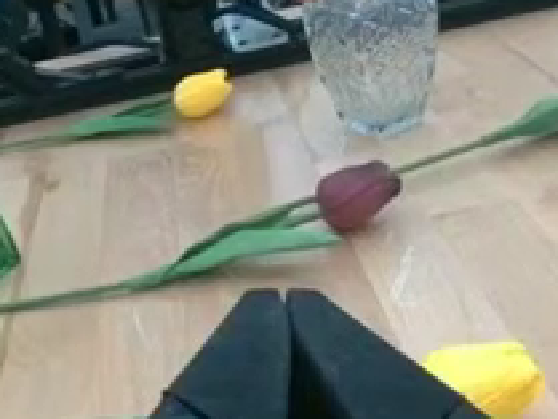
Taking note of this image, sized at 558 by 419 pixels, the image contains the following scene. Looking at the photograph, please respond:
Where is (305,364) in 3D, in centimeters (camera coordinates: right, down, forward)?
(0.2, 1.5, 8.5)

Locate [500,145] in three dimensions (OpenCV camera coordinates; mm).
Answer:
(136, -40, 549)

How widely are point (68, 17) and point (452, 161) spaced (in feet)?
8.482

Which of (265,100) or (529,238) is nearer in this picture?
(529,238)

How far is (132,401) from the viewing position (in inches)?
15.14

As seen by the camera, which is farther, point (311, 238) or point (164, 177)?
point (164, 177)

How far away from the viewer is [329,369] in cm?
8.3

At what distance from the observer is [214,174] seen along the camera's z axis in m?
0.584

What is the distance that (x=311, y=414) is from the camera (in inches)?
3.37

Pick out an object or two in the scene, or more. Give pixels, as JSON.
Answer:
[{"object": "yellow tulip", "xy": [484, 385]}]

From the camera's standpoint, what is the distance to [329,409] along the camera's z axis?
8.0 centimetres

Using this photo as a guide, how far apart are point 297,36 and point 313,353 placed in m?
0.707

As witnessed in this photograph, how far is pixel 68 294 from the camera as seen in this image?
1.553 feet

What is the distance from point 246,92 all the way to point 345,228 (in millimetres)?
271

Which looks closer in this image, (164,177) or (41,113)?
(164,177)

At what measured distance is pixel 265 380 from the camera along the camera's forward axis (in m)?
0.079

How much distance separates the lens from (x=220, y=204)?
1.777 feet

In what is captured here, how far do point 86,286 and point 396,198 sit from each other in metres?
0.186
